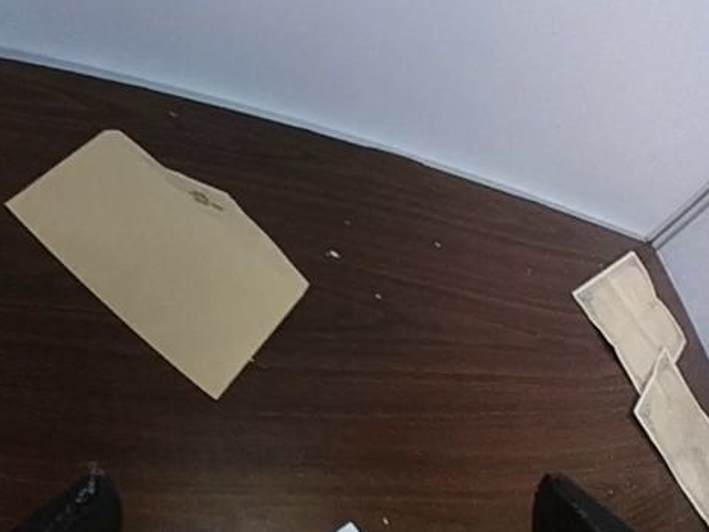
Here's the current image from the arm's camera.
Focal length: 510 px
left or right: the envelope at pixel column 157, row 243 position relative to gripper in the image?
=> left
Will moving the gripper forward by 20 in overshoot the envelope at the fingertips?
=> yes
